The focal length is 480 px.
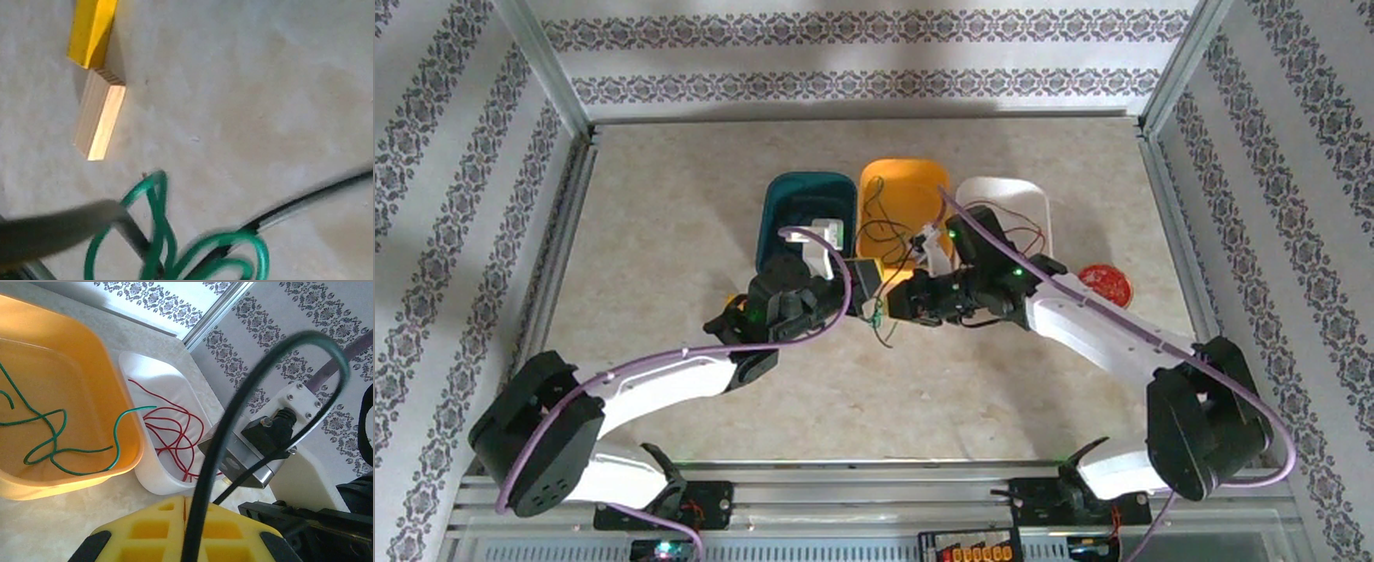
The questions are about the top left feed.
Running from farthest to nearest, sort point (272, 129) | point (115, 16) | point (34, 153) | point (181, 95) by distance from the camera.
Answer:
point (34, 153) → point (115, 16) → point (181, 95) → point (272, 129)

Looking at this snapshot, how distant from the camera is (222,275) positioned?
10.31 inches

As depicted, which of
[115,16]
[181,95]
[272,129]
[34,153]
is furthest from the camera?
[34,153]

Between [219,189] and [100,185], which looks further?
[100,185]

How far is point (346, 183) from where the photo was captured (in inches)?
8.40

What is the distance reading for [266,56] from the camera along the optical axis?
9.63 inches

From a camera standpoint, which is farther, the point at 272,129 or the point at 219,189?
the point at 219,189

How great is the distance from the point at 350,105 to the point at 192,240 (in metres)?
0.122

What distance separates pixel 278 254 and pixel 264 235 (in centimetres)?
1.2

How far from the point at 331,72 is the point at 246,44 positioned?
52 millimetres

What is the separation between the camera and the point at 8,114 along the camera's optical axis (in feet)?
1.533

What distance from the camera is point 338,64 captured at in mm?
217

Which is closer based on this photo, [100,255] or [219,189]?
[219,189]

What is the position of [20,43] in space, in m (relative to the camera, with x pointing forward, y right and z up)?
(0.446, -0.157, 0.091)

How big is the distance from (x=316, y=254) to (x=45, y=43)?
29.4cm

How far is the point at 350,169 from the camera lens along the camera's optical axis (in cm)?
21.2

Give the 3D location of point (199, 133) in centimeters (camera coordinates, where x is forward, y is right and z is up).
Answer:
(27.8, 0.7, 0.3)

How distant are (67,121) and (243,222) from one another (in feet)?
0.634

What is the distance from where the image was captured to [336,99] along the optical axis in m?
0.217

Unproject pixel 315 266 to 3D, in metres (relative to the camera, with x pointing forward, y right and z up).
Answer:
(0.223, 0.061, -0.060)

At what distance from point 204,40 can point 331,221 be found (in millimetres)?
122

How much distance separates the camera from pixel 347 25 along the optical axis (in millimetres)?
214

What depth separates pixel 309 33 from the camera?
227 millimetres
